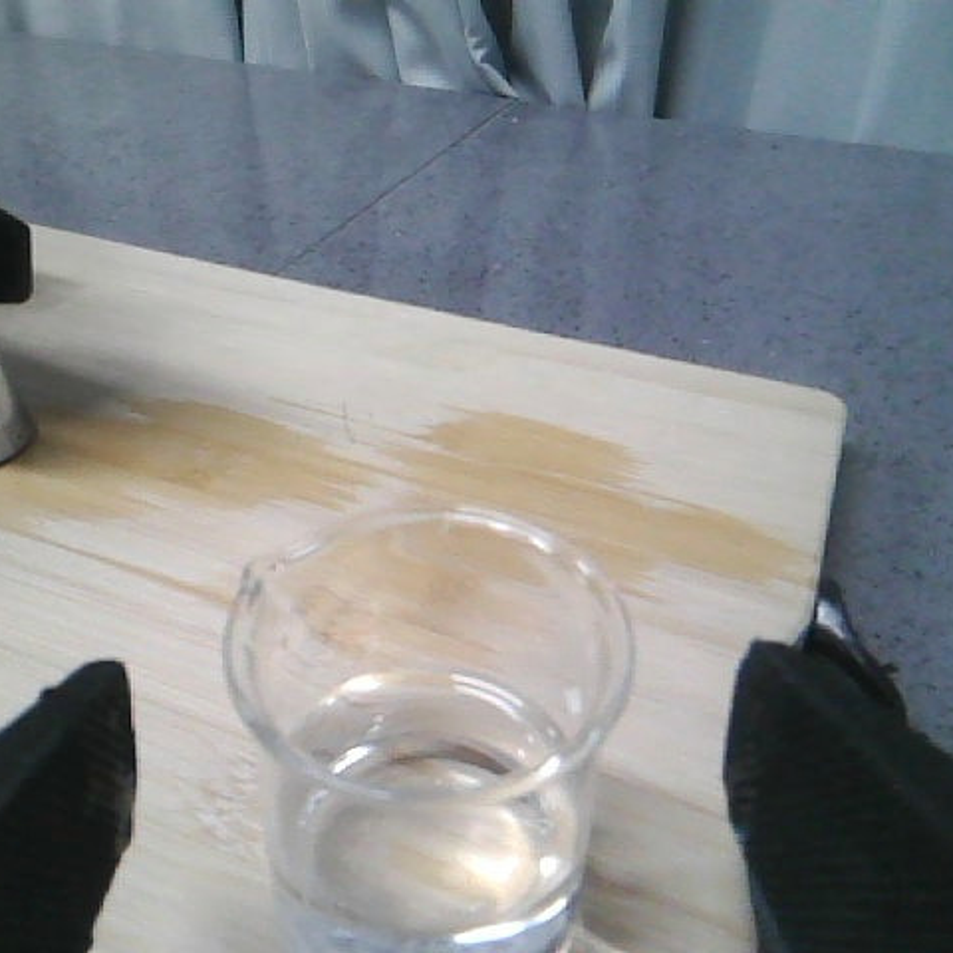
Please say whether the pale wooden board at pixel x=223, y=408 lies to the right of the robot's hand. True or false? False.
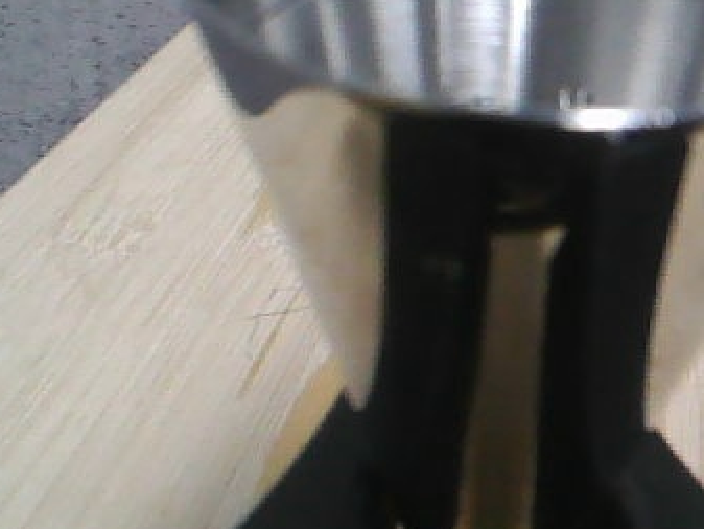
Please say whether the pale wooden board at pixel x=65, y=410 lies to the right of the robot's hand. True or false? False.
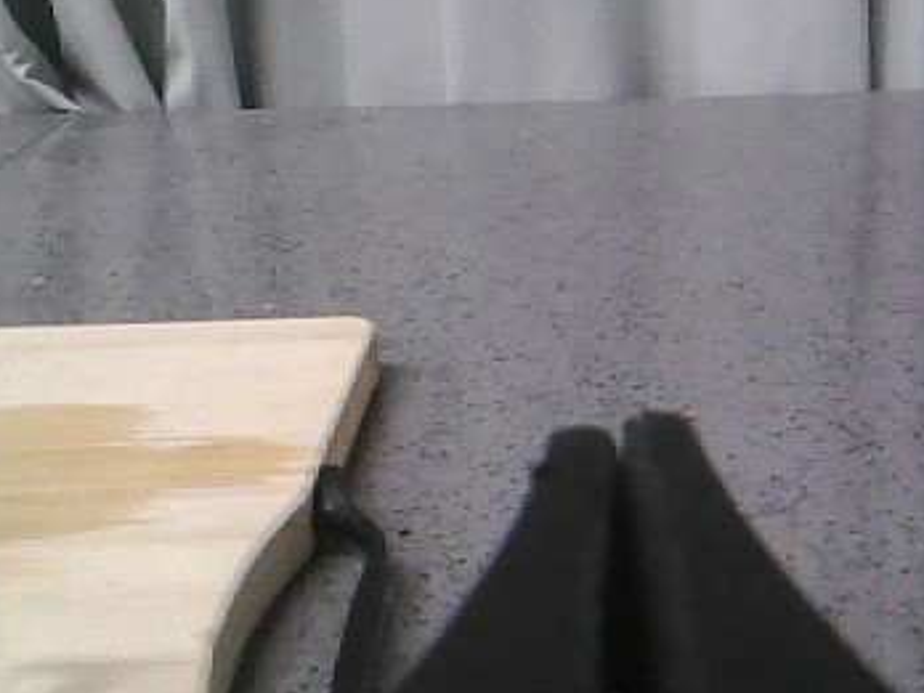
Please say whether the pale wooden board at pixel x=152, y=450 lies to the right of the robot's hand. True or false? False.
